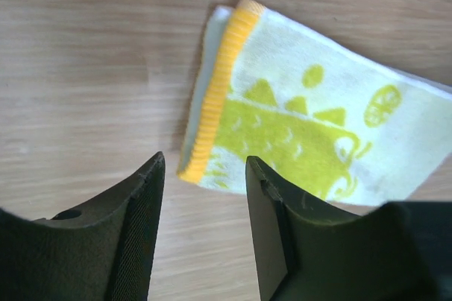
the yellow-print towel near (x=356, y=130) left-right offset from the fingertips: 115 mm to the right
the yellow-print towel distance along gripper axis: 59 mm
